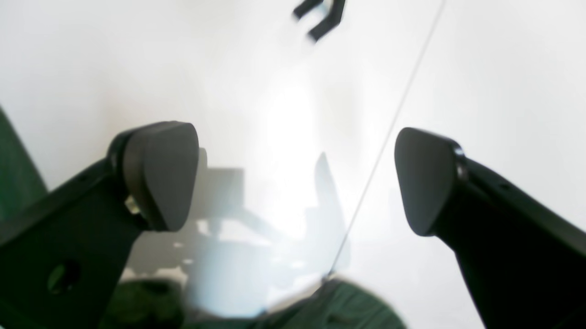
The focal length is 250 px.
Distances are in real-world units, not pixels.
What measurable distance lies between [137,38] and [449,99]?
0.267 m

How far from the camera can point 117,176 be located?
0.197 ft

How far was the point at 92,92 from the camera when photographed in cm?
17.9

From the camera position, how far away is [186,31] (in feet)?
0.624

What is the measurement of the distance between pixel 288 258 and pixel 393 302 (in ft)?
0.350

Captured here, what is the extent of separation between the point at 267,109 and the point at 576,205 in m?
0.341

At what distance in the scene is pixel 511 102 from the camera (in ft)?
0.808

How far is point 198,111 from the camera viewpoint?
0.193m

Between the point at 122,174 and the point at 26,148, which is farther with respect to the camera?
the point at 26,148

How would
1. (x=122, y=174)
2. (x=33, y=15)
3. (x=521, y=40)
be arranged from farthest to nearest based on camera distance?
1. (x=521, y=40)
2. (x=33, y=15)
3. (x=122, y=174)

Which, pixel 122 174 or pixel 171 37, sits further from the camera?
pixel 171 37

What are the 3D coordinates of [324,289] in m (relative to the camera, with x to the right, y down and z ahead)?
(0.026, 0.106, 0.213)

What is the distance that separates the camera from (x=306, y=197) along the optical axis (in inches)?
8.26

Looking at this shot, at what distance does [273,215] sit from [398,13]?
0.208m

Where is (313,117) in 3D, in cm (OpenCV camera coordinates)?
(1.6, -4.0, 20.9)

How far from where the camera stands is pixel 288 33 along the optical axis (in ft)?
0.667

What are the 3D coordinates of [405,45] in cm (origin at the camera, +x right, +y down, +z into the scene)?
(9.9, -10.6, 22.3)

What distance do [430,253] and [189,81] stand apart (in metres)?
0.255

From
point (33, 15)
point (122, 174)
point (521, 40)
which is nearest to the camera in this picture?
point (122, 174)

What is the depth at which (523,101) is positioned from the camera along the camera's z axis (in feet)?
0.817

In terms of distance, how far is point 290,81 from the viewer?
205 millimetres

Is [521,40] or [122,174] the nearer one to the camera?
[122,174]

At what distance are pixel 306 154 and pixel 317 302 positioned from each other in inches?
4.90
